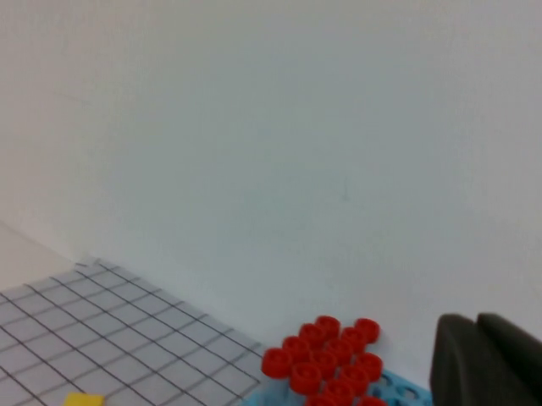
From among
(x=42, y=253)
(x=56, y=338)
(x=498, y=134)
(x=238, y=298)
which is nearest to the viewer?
(x=498, y=134)

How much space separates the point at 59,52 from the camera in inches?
34.31

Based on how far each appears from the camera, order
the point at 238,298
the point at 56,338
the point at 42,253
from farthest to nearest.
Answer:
the point at 42,253, the point at 238,298, the point at 56,338

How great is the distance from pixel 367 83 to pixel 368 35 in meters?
0.050

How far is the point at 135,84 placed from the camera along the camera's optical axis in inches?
30.73

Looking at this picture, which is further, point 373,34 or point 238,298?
point 238,298

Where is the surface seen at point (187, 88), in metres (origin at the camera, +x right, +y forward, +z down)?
(-0.108, 0.723, -0.172)

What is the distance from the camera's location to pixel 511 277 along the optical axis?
1.708 feet

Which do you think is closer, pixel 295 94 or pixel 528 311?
pixel 528 311

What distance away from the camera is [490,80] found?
0.498m

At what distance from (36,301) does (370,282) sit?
46.4 cm

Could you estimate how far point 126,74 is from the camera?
0.788m

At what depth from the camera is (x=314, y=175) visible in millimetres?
629

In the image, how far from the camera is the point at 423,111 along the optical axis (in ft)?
1.774

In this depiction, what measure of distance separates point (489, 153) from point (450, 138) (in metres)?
0.040

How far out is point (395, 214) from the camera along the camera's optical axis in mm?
578

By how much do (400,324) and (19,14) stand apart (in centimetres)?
83.1

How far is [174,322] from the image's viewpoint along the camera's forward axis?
28.99 inches

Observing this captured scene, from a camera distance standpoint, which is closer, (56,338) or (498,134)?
(498,134)

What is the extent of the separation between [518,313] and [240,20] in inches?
18.38

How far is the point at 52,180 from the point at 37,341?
0.391 meters

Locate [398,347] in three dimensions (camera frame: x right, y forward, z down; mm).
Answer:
(157, 606, 162)

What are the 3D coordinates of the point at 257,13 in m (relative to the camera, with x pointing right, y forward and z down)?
(-0.009, 0.636, -0.244)
